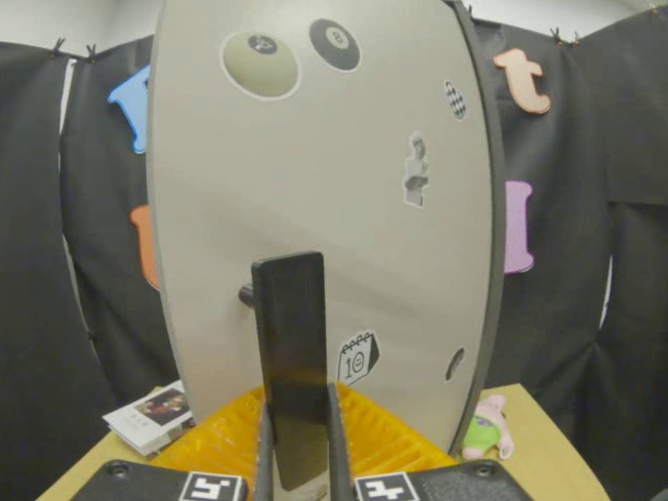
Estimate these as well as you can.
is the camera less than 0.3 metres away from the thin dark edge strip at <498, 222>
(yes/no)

no

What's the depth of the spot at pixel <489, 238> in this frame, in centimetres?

36.1 centimetres

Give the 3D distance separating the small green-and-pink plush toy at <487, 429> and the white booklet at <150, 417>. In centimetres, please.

72.1 centimetres

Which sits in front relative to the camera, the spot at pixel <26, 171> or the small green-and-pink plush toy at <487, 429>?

the small green-and-pink plush toy at <487, 429>

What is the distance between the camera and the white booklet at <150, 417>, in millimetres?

546 millimetres

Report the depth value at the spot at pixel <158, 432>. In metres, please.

0.501 metres

